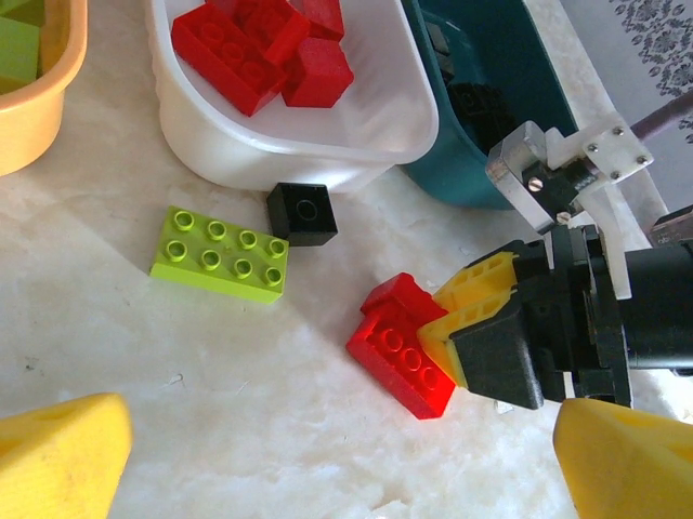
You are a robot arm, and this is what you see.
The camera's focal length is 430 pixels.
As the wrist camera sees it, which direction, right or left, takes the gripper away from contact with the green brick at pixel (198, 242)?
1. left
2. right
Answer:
2
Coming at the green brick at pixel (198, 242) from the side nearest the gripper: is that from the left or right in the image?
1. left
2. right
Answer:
2
